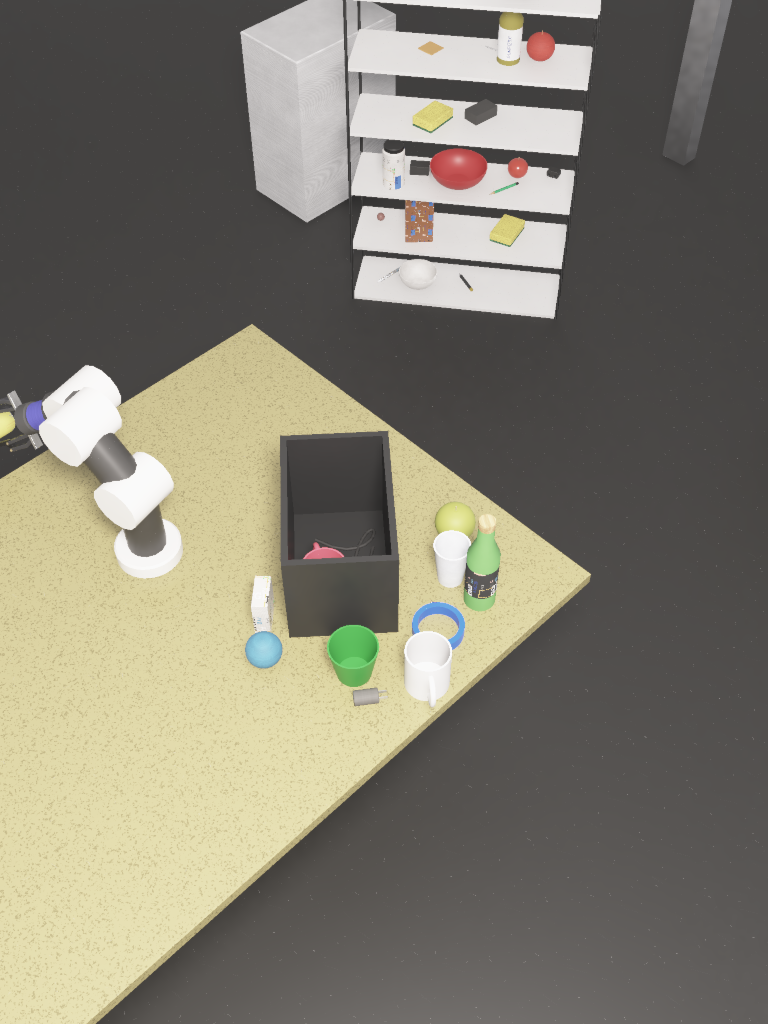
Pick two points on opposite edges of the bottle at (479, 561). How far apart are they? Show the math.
Real size ~ 5.8 cm
Endpoints: (466, 560), (499, 564)
Size in the image = sqrt((499 - 466)**2 + (564 - 560)**2) = 33 px
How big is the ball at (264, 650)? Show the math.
Real size ~ 6.3 cm
Endpoints: (251, 636), (276, 662)
Size in the image = sqrt((276 - 251)**2 + (662 - 636)**2) = 36 px
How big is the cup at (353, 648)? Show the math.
Real size ~ 10.6 cm
Endpoints: (353, 625), (353, 686)
Size in the image = 686 - 625 = 61 px
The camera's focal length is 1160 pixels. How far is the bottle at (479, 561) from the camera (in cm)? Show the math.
Distance from the camera = focal length * real size / size in the image = 1160 * 5.8 / 33 = 203.9 cm
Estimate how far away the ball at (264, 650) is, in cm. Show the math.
Distance from the camera = focal length * real size / size in the image = 1160 * 6.3 / 36 = 203.0 cm
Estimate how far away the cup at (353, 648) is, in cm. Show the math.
Distance from the camera = focal length * real size / size in the image = 1160 * 10.6 / 61 = 201.6 cm
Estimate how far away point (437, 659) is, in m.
2.076
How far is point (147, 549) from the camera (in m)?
2.187
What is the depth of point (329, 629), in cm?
211.6
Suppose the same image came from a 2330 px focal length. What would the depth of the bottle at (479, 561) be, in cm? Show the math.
Distance from the camera = focal length * real size / size in the image = 2330 * 5.8 / 33 = 409.5 cm
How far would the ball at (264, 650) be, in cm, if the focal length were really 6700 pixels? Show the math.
Distance from the camera = focal length * real size / size in the image = 6700 * 6.3 / 36 = 1172.5 cm
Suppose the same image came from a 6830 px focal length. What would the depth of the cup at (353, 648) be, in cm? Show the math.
Distance from the camera = focal length * real size / size in the image = 6830 * 10.6 / 61 = 1186.9 cm
